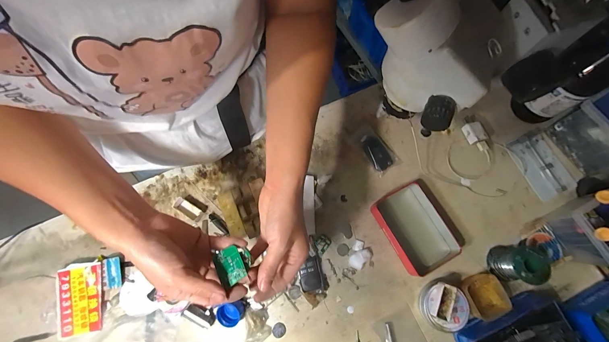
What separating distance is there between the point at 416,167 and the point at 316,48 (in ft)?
0.980

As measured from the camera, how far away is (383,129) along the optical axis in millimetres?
494

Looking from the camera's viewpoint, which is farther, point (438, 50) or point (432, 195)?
point (432, 195)

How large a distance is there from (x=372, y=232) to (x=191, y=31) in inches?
14.89

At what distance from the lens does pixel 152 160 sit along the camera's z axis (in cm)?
36.3

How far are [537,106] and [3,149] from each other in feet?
2.351

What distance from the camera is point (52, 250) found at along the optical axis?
0.410 m

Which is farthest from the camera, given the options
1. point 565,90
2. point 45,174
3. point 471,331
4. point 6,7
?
point 565,90

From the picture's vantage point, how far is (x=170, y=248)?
0.824 feet

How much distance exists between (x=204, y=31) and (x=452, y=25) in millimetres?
216

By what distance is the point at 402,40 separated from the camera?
243mm

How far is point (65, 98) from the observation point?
18.6 centimetres

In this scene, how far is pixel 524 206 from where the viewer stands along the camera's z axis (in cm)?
44.8

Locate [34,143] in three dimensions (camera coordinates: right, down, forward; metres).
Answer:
(-0.243, -0.025, 0.232)

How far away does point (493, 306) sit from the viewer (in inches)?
15.57

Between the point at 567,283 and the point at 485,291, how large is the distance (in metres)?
0.131

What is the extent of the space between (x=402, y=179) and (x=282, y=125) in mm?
280

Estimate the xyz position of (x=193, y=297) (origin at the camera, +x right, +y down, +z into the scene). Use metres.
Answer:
(-0.116, 0.132, 0.268)

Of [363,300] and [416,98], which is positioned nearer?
[416,98]

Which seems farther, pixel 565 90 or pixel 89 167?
pixel 565 90

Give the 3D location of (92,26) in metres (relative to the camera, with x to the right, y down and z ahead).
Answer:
(-0.122, -0.083, 0.149)

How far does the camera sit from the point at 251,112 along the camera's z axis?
360 mm

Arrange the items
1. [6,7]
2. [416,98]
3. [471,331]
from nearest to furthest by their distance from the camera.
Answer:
[6,7]
[416,98]
[471,331]
